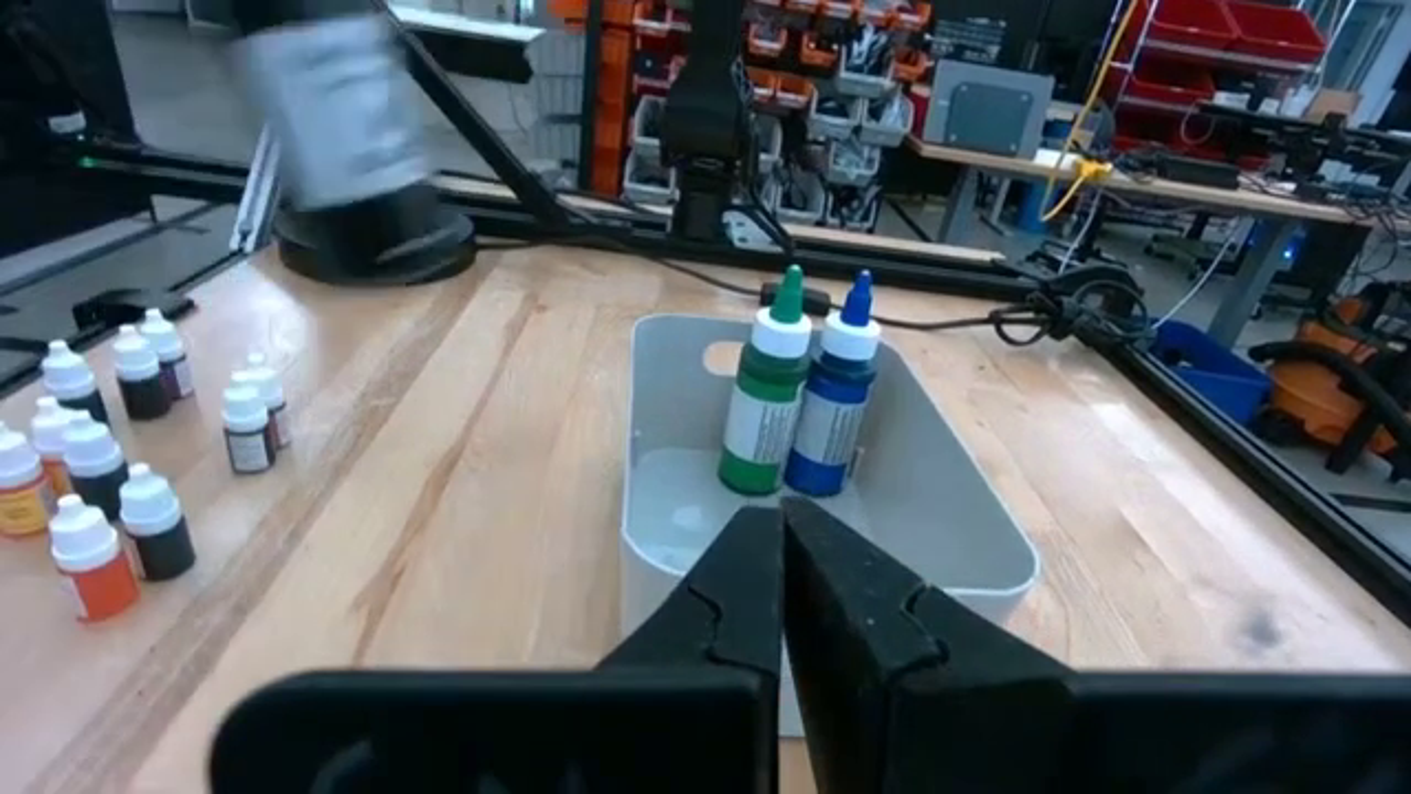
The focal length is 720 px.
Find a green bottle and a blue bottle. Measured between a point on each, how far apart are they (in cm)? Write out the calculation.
Green bottle: pixel (772, 373), depth ~ 33.4 cm
Blue bottle: pixel (845, 365), depth ~ 34.0 cm
Difference in the image plane ~ 3.5 cm
Depth difference = 34.0 - 33.4 = 0.6 cm
Distance = sqrt(difference in the image plane**2 + depth difference**2) = sqrt(3.5**2 + 0.6**2) = 3.6 cm
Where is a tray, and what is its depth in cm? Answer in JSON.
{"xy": [918, 503], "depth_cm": 31.9}
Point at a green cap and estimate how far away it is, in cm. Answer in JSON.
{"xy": [785, 312], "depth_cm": 32.9}
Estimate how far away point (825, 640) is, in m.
0.08
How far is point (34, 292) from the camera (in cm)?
218.7
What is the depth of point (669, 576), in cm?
20.2
